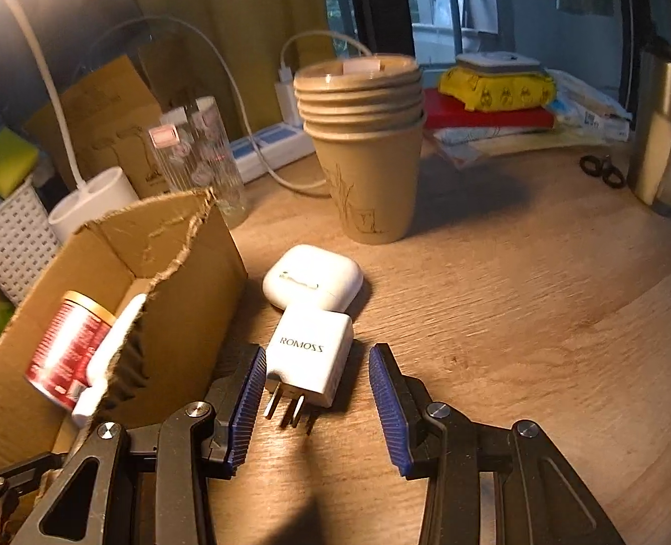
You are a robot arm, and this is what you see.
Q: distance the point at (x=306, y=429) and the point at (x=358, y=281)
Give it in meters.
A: 0.082 m
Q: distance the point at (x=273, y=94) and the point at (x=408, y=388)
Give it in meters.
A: 0.351 m
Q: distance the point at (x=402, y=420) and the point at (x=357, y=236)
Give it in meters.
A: 0.145 m
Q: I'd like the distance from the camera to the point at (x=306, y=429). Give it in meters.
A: 0.128 m
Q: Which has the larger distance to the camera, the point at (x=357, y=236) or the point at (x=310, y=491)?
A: the point at (x=357, y=236)
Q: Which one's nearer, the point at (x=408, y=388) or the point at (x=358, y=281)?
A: the point at (x=408, y=388)
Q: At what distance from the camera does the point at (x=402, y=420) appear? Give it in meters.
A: 0.077 m
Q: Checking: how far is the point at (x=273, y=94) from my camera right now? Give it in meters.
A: 0.320 m
